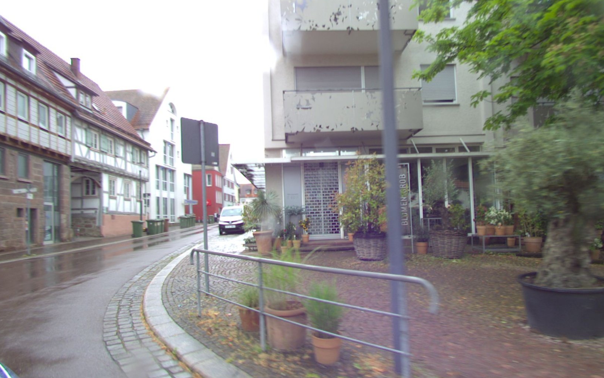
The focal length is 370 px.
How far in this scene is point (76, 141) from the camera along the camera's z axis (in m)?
21.5

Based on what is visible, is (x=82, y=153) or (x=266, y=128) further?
(x=82, y=153)

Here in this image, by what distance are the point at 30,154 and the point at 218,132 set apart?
15.9m

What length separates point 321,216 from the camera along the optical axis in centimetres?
1171

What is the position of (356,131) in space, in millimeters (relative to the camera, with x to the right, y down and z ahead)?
(1641, -1662, 11093)

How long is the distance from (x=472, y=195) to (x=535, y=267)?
4591 mm

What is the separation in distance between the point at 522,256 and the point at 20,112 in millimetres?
20036

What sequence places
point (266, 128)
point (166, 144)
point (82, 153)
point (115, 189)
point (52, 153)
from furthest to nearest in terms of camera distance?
point (166, 144) → point (115, 189) → point (82, 153) → point (52, 153) → point (266, 128)

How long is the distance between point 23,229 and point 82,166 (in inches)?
318

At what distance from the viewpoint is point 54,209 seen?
1974 cm

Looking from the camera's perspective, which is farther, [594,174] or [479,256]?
[479,256]

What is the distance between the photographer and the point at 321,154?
35.1 feet

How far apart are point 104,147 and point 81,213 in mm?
4394

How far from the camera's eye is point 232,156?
73023 mm

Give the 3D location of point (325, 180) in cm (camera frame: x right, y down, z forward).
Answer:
(75, -24, 1173)

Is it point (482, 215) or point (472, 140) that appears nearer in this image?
point (482, 215)

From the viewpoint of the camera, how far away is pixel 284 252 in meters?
10.3

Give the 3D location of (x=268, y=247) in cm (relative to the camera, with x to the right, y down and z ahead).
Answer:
(-96, 166, 1070)

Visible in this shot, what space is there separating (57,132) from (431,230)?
64.6 feet

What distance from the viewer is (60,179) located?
66.5 ft

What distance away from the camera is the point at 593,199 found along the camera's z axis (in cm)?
369

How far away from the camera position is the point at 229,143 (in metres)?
71.5

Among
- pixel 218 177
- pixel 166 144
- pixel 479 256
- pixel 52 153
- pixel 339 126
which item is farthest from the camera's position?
pixel 218 177
